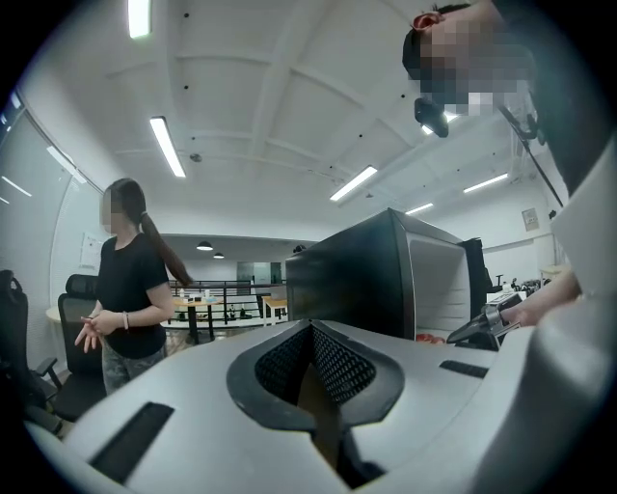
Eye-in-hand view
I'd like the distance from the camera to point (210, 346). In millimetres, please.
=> Approximately 64 mm
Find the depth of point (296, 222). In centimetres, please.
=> Approximately 385.3 cm
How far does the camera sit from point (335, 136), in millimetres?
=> Approximately 2381 mm
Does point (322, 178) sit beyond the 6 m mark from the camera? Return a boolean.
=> False
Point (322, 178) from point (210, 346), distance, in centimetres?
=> Approximately 394.6 cm
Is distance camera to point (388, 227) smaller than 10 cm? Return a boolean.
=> False
